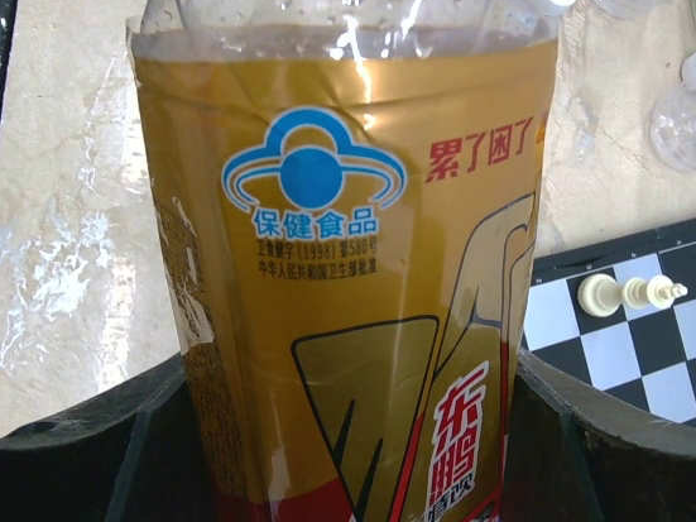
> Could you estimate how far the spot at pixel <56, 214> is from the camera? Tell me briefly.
Around 10.2 inches.
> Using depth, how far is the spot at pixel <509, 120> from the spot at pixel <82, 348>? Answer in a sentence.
I get 10.0 inches.
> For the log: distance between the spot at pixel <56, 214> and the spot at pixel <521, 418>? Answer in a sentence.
It comes to 9.9 inches.
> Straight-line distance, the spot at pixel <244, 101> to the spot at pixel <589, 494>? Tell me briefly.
~2.8 inches
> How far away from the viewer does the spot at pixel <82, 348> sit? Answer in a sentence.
It's roughly 10.1 inches from the lens.
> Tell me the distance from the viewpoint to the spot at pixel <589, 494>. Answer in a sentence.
It's about 2.8 inches away.
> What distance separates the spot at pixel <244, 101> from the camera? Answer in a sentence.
The camera is 2.2 inches from the spot at pixel <244, 101>.
